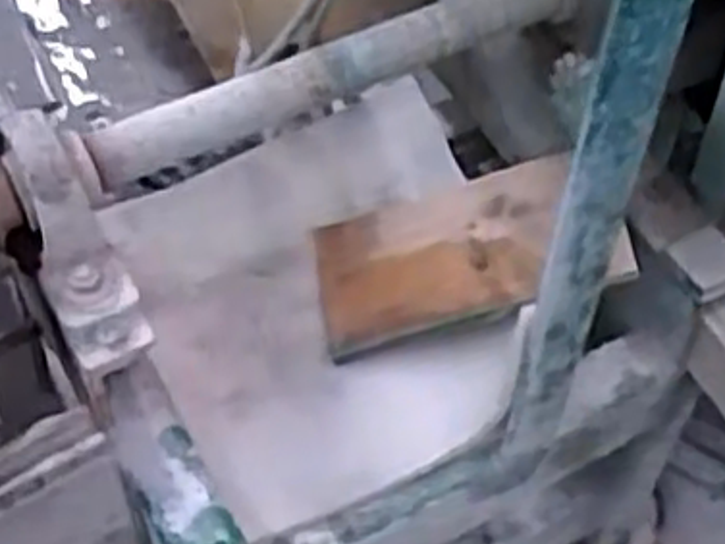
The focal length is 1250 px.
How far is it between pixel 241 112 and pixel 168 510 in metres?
0.26

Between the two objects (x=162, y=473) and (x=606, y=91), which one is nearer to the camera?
(x=606, y=91)

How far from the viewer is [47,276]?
0.79 meters

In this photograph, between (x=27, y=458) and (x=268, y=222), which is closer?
(x=27, y=458)

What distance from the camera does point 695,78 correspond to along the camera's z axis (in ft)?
2.92

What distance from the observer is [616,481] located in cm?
115.9

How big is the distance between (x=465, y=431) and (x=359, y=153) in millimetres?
268

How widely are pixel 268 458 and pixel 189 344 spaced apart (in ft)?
0.35

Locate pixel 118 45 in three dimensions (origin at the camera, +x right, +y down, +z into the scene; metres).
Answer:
(-0.321, -0.299, 1.654)

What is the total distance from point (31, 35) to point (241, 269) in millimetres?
842

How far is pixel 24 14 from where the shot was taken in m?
1.72

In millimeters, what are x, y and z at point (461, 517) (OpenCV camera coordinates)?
(78, 193, 978)

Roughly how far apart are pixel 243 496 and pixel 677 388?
371 millimetres

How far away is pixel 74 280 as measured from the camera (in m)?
0.78

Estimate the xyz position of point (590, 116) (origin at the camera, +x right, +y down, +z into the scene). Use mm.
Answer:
(117, -79, 631)

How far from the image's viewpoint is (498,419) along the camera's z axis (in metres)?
0.92

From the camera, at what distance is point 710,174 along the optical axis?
3.014 feet

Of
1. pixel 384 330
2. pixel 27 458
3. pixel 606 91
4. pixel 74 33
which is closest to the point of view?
pixel 606 91

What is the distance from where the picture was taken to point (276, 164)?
106.2cm

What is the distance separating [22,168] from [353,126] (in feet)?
1.21

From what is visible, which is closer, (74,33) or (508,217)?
(508,217)

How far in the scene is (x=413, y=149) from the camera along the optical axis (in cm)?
106.6

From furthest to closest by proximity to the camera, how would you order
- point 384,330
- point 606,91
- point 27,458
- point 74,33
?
1. point 74,33
2. point 384,330
3. point 27,458
4. point 606,91
